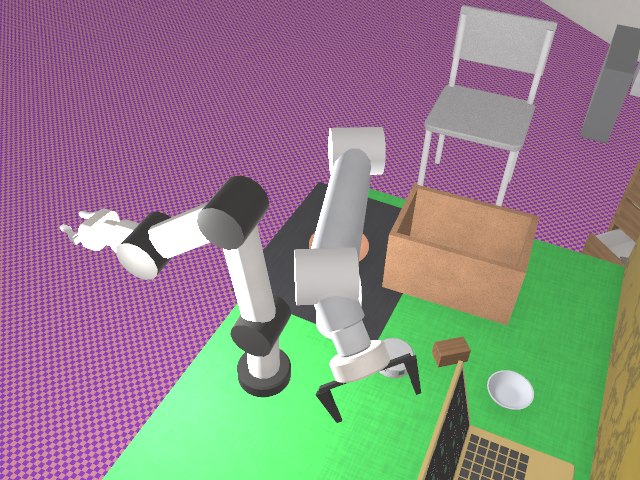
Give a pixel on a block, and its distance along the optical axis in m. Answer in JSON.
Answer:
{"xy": [450, 351], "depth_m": 1.322}

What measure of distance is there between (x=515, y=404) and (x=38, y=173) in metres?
2.77

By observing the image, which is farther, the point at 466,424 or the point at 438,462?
the point at 466,424

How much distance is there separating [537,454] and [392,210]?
0.75 m

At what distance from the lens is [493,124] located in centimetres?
282.2

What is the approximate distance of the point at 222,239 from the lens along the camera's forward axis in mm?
1012

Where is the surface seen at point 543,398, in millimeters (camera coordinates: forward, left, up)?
(1290, -459, -325)

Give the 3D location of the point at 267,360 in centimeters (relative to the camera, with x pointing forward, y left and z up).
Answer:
(122.9, 10.3, -23.6)

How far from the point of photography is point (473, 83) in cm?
402.5

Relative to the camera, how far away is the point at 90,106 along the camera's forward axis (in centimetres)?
371.7

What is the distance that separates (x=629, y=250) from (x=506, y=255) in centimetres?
122.3

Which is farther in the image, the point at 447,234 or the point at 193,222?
the point at 447,234

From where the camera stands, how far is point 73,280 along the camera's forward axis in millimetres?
2691

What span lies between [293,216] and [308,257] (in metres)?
0.86

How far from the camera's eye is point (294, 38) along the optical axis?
14.564 ft

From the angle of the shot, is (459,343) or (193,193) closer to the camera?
(459,343)

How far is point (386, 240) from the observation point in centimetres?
162.8

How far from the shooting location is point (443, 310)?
1458 millimetres
